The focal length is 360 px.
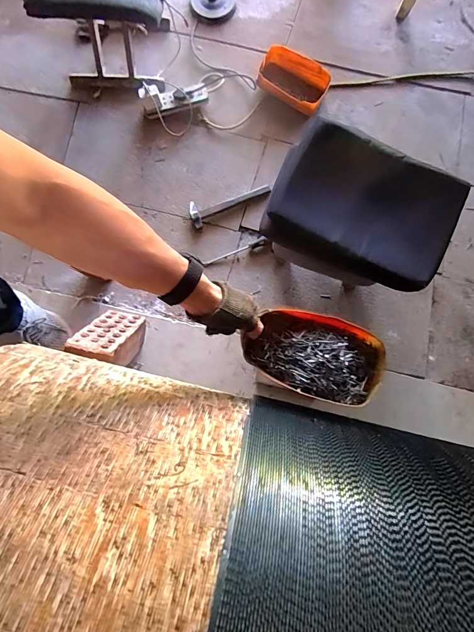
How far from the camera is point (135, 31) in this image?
1054 mm

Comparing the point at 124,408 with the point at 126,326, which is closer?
the point at 124,408

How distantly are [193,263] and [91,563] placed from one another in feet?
1.080

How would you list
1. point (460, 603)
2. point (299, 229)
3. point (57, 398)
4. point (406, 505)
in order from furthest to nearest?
1. point (299, 229)
2. point (57, 398)
3. point (406, 505)
4. point (460, 603)

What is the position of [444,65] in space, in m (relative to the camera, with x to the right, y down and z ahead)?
(0.667, -0.808, 1.117)

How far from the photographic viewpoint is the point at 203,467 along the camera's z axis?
0.412 meters

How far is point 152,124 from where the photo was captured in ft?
3.481

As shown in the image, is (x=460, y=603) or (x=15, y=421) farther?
(x=15, y=421)

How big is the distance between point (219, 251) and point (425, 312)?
1.988ft

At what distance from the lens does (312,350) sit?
56.3 cm

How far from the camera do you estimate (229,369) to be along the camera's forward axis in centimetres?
101.7

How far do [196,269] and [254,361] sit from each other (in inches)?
7.76

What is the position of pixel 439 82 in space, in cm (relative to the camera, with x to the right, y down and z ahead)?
(63.1, -73.1, 108.6)

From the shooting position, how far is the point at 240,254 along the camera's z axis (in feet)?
3.412

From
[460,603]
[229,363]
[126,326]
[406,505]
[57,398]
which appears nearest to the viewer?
[460,603]

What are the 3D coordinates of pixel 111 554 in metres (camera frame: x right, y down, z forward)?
(-0.114, 0.215, 0.339)

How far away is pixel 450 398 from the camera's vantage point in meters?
0.981

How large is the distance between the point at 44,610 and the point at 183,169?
102.7 centimetres

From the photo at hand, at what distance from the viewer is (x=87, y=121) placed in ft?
3.675

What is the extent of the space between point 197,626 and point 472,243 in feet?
3.687

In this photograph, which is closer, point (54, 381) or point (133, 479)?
point (133, 479)

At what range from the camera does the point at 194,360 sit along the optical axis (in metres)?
1.028

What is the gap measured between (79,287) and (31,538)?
0.801 metres
